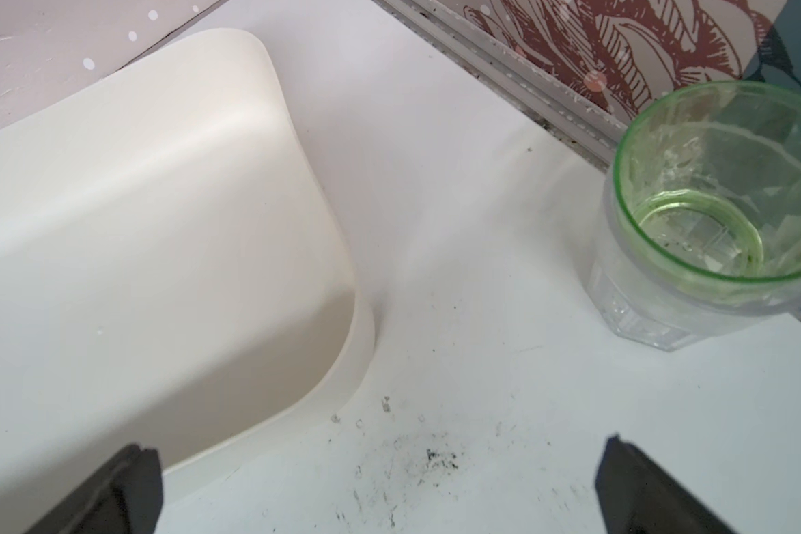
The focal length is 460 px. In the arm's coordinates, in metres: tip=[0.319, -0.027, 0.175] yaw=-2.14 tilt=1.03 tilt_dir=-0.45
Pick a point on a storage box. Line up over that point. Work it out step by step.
Storage box: pixel (35, 260)
Spot straight below the gripper: (439, 491)
Gap right in the picture ~ -0.301 m
Gap up in the picture ~ 0.141 m
Picture right, in the arm's axes = (cos(yaw), sin(yaw)) = (cos(-2.14), sin(-2.14)) = (-0.539, -0.842)
Picture up, in the arm's axes = (-sin(yaw), cos(yaw)) = (0.842, -0.539)
Move = gap right * picture right + gap up * picture up = -0.301 * (-0.539, -0.842) + 0.141 * (0.842, -0.539) = (0.281, 0.177) m
Goal = tip + move = (0.319, -0.027) + (0.281, 0.177) = (0.600, 0.150) m
Length of the move = sqrt(0.281**2 + 0.177**2) = 0.332 m
Lined up before moving (within 0.02 m)? 0.332 >= 0.02, so no
